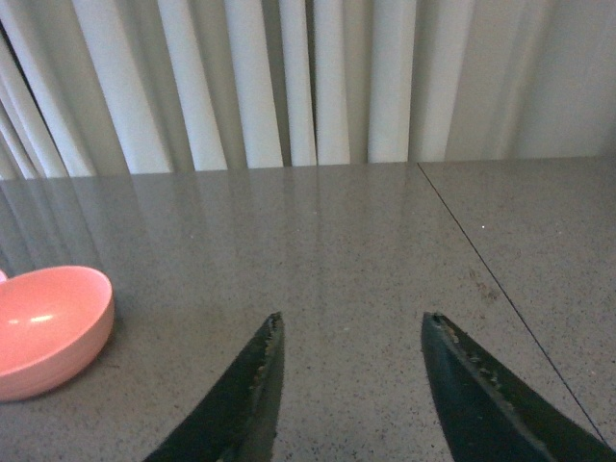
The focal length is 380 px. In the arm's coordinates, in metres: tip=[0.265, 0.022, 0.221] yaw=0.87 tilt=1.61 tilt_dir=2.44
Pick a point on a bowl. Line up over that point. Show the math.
Bowl: at (44, 331)
Where the gripper would land: below the image
Error right in the image ≈ -0.275 m
Error up in the image ≈ 0.201 m
Image right, in the arm's axes = (cos(yaw), sin(yaw)) = (cos(0.87), sin(0.87)) = (0.645, 0.764)
Image up, in the arm's axes = (-sin(yaw), cos(yaw)) = (-0.764, 0.645)
Move = error right × image right + error up × image up = -0.275 × (0.645, 0.764) + 0.201 × (-0.764, 0.645) = (-0.331, -0.080) m
New position = tip + move = (0.265, 0.022) + (-0.331, -0.080) = (-0.066, -0.058) m
Length of the move = √((-0.331)² + (-0.080)²) = 0.341 m
Lined up to begin with (within 0.02 m)? 0.341 ≥ 0.02, so no
